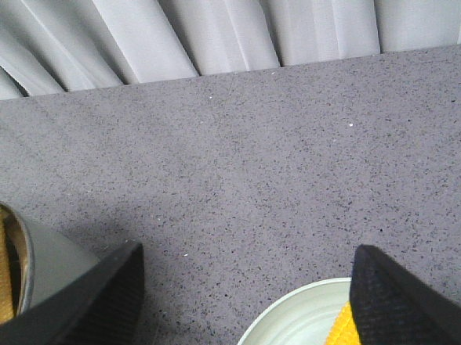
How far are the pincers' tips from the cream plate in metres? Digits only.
0.214
